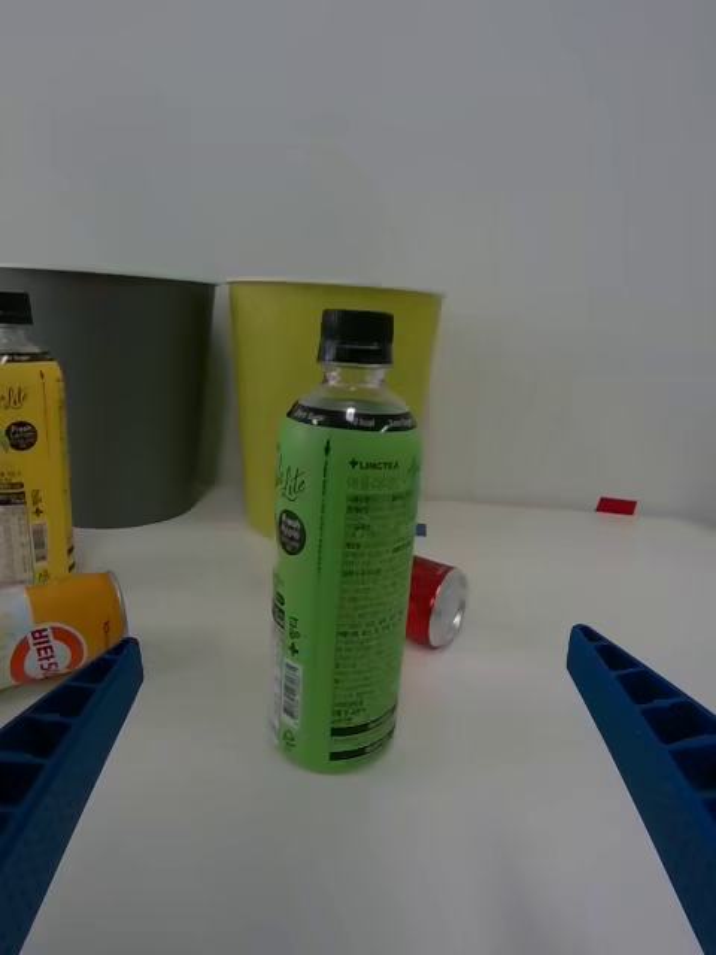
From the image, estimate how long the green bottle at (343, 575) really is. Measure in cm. The actual length of the green bottle at (343, 575) is close to 20.5 cm.
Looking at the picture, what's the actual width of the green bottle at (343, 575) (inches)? In reality, the green bottle at (343, 575) is 2.3 in wide.
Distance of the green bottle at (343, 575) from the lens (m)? The green bottle at (343, 575) lies at roughly 0.238 m from the camera.
